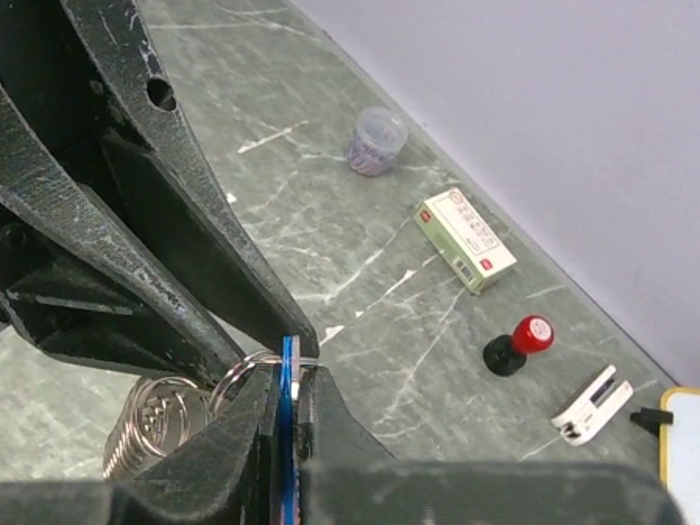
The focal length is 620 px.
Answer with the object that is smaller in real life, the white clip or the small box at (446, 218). The white clip.
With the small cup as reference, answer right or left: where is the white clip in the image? Right.
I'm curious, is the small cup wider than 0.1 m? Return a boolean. False
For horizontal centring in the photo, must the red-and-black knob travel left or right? Left.
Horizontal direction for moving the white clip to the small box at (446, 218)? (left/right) Left.
